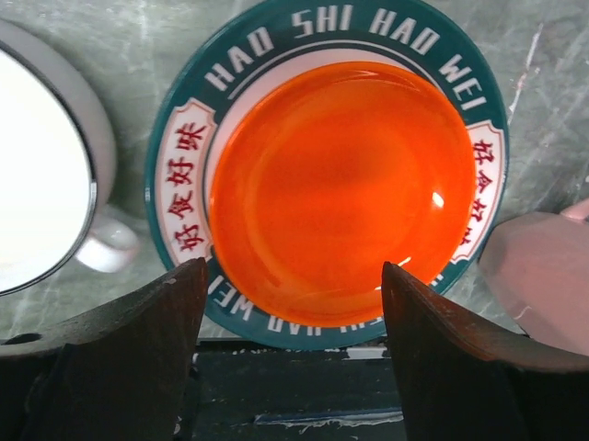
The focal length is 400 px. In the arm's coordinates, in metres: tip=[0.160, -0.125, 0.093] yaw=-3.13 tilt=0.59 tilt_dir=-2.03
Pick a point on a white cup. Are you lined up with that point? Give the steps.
White cup: at (19, 144)
Spot straight below the gripper: (259, 208)
Gap right in the image ≈ -0.102 m
Gap up in the image ≈ 0.041 m
Image right, in the arm's axes = (cos(yaw), sin(yaw)) = (cos(-3.13), sin(-3.13)) = (-1.000, -0.012)
Image up, in the arm's axes = (-sin(yaw), cos(yaw)) = (0.012, -1.000)
Move = gap right × image right + gap up × image up = -0.102 × (-1.000, -0.012) + 0.041 × (0.012, -1.000) = (0.102, -0.040) m
Target = tip + move = (0.160, -0.125) + (0.102, -0.040) = (0.262, -0.165) m
Distance to move = √(0.102² + (-0.040)²) = 0.110 m
Lined up (within 0.02 m)? 0.110 ≥ 0.02, so no
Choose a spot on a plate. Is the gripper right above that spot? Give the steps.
Plate: at (287, 37)
Spot straight below the gripper: (259, 208)
Gap right in the image ≈ 0.014 m
Gap up in the image ≈ 0.085 m
Image right, in the arm's axes = (cos(yaw), sin(yaw)) = (cos(-3.13), sin(-3.13)) = (-1.000, -0.012)
Image up, in the arm's axes = (-sin(yaw), cos(yaw)) = (0.012, -1.000)
Move = gap right × image right + gap up × image up = 0.014 × (-1.000, -0.012) + 0.085 × (0.012, -1.000) = (-0.013, -0.085) m
Target = tip + move = (0.160, -0.125) + (-0.013, -0.085) = (0.147, -0.210) m
Distance to move = √((-0.013)² + (-0.085)²) = 0.086 m
Lined up (within 0.02 m)? 0.086 ≥ 0.02, so no
